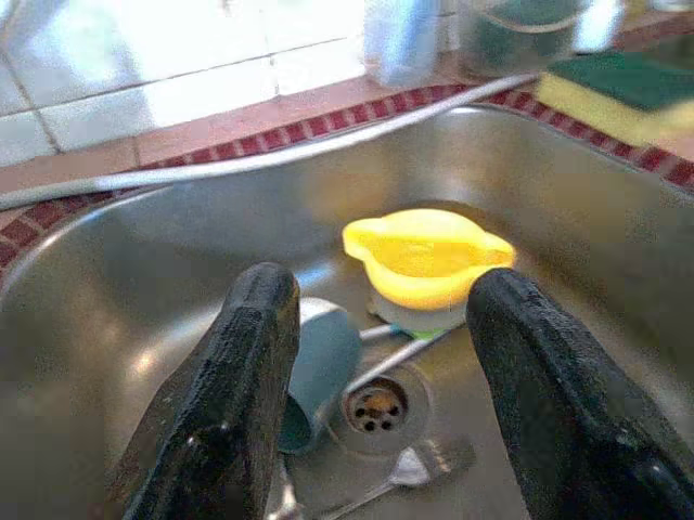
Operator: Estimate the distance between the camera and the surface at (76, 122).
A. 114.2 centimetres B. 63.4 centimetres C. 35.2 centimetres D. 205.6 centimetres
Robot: C. 35.2 centimetres
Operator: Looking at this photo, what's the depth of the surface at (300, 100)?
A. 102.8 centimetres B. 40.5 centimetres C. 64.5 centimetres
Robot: B. 40.5 centimetres
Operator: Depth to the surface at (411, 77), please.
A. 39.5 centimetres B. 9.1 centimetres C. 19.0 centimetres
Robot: A. 39.5 centimetres
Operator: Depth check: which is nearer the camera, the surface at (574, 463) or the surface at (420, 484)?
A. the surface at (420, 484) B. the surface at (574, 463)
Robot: B. the surface at (574, 463)
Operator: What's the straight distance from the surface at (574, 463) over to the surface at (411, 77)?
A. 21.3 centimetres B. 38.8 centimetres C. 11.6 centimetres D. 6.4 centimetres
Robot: B. 38.8 centimetres
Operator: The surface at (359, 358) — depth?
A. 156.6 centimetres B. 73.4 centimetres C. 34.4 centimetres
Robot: C. 34.4 centimetres
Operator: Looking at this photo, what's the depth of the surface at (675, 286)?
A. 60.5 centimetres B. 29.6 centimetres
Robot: B. 29.6 centimetres
